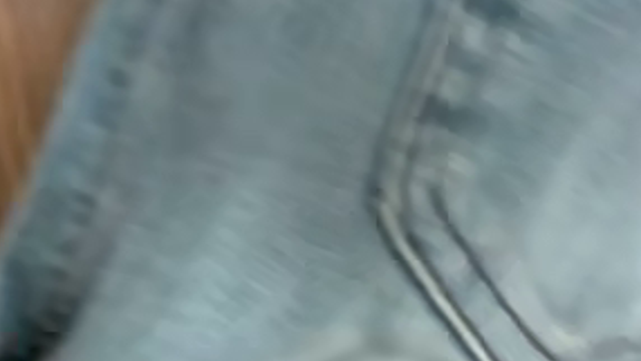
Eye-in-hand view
Prompt: Camera distance of the surface at <574, 297>? Measure in centimeters. No need to be exact.
Response: 23

Prompt: From where this photo was taken, how far away is the surface at <545, 241>? Measure in centimeters. No need to be exact.
Response: 22

Prompt: The surface at <368, 119> to the surface at <52, 122>, how far? Measure in centimeters. No need to be exact.
Response: 8

Prompt: How far off is the surface at <1, 140> from whoever took this picture? Measure in centimeters. No need to be exact.
Response: 14

Prompt: In terms of depth, which comes first from the camera: the surface at <368, 119> or the surface at <52, 122>?
Response: surface at <52, 122>

Prompt: Depth to the surface at <36, 344>, please. Measure in centimeters. No need to be exact.
Response: 16

Prompt: The surface at <196, 21> is how far from the camera? Measure in centimeters. No need to be exact.
Response: 16

Prompt: In three-dimensional space, how far apart are the surface at <196, 21> and the surface at <574, 297>? Measure in centimeters. No need to be exact.
Response: 14

